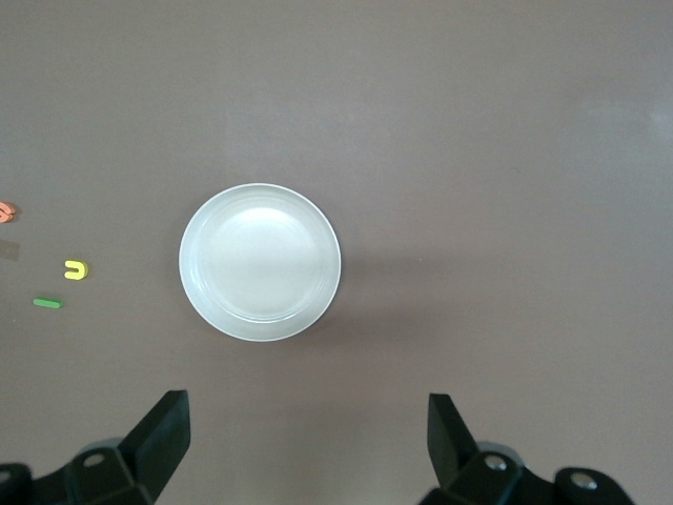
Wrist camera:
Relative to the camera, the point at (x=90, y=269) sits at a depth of 52 cm.
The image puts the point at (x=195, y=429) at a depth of 56 cm.
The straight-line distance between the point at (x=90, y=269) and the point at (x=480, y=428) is 57 cm.
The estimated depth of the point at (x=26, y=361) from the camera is 53 cm.
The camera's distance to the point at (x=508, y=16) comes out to 49 cm.
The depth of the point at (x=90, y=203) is 51 cm.
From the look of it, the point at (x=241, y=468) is 57 cm from the camera.
